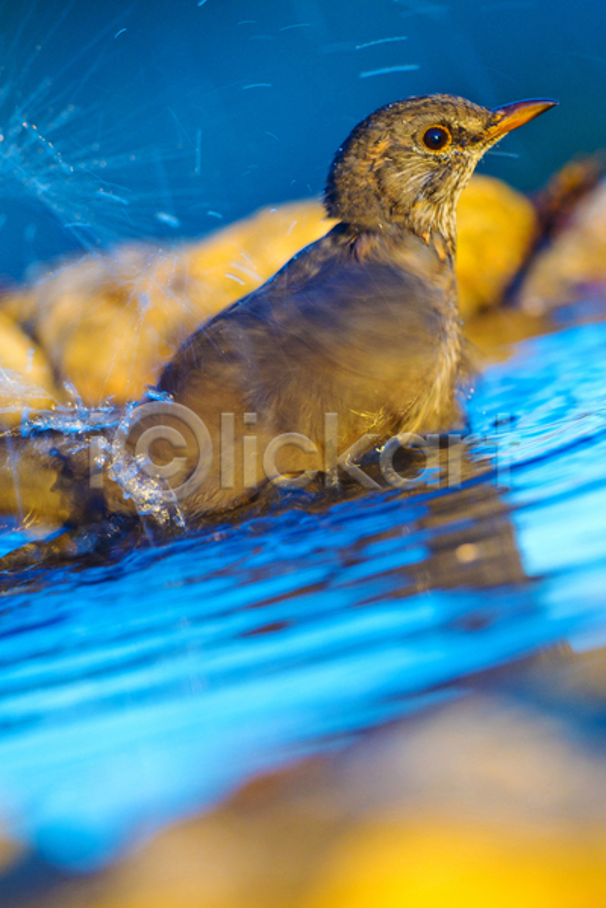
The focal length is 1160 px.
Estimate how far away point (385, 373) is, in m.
0.276
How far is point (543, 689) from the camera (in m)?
0.173
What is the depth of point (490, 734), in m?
0.169
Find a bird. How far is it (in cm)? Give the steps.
Pixel: (350, 309)
Edge pixels: (202, 515), (481, 106)
Span in pixels = √((481 - 202)² + (515 - 106)²) = 495 px
True span ≈ 12.0 cm
Distance = focal length × true span / span in pixels = 1160 × 12.0 / 495 = 28.1 cm
